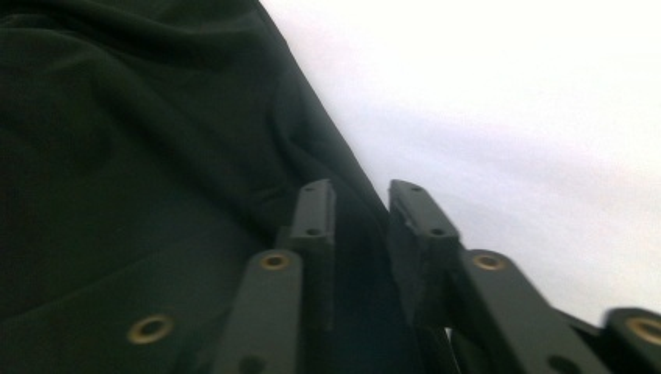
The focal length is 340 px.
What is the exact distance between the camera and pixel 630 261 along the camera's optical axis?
132 mm

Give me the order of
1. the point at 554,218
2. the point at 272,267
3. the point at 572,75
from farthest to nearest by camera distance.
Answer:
the point at 572,75, the point at 554,218, the point at 272,267

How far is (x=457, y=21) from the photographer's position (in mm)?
212

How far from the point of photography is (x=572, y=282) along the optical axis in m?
0.131

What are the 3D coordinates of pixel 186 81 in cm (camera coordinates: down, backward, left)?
(-6.1, -19.5, 8.3)

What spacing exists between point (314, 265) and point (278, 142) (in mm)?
109

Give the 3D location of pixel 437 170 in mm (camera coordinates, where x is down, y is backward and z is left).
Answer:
(-8, -165, -52)

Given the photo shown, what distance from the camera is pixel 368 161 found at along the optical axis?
173mm

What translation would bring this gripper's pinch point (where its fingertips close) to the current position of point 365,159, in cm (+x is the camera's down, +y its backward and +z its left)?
(-2.0, -6.1, -0.9)

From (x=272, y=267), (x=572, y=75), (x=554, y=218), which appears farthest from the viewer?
(x=572, y=75)

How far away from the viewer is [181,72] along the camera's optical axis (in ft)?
0.648

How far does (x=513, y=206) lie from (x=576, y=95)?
0.257 ft

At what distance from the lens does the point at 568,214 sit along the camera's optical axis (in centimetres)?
14.6

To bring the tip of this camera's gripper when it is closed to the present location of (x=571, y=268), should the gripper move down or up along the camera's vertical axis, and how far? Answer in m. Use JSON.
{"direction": "down", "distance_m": 0.026}

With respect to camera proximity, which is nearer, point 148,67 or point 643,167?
point 643,167

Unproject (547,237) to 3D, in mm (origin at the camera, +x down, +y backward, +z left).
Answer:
(22, -142, -92)

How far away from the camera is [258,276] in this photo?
0.066 meters

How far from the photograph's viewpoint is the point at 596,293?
0.421 ft

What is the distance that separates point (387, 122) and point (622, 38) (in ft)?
0.483

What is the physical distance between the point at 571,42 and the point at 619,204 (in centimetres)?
10.6

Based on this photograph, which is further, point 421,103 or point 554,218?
point 421,103

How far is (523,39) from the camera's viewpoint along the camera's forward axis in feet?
0.656

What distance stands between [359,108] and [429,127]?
0.130ft

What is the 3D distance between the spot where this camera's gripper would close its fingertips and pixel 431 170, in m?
0.068

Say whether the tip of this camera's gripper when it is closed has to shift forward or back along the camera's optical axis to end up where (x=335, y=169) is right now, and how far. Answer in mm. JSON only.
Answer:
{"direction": "forward", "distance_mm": 53}

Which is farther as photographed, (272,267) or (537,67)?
(537,67)

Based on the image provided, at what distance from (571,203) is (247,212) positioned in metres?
0.146
